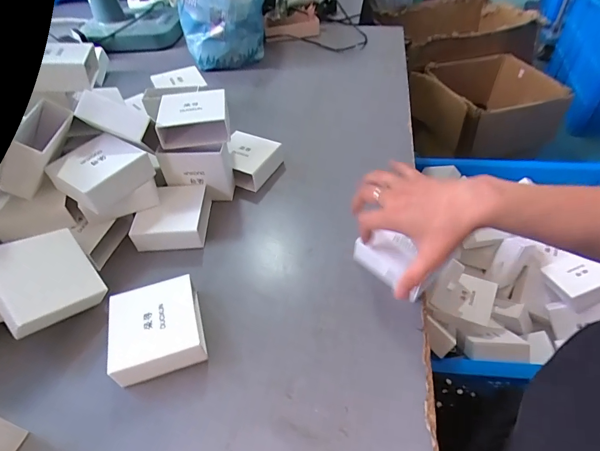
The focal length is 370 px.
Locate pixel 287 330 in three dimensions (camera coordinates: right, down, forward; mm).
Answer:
(-15, 119, 417)

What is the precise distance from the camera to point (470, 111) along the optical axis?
4.814ft

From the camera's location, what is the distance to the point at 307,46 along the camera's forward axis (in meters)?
0.952

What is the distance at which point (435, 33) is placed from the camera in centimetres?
161.5

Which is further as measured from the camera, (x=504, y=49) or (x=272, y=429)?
(x=504, y=49)

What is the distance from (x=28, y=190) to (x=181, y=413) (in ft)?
1.135

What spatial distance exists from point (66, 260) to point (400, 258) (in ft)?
1.269

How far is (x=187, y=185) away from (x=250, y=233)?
0.127 meters

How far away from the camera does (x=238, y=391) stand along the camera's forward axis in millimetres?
375

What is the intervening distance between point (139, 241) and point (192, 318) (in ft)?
0.534

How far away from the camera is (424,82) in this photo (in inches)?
64.92

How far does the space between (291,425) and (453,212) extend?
253 mm

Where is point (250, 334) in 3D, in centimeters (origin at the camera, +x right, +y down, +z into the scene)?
(-5.6, 12.3, 41.6)

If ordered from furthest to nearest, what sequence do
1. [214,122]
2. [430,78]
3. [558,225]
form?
[430,78]
[214,122]
[558,225]

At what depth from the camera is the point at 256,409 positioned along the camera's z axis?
0.362 metres

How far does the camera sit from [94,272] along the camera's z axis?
1.422 feet

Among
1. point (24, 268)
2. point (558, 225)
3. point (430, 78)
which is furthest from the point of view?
point (430, 78)

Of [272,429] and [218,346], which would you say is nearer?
[272,429]

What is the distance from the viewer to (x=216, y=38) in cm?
84.4

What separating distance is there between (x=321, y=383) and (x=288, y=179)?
34.6 cm

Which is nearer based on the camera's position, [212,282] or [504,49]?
[212,282]

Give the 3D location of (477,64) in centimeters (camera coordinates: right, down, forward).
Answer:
(83.3, -75.7, 172.5)

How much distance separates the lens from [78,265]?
42.7cm
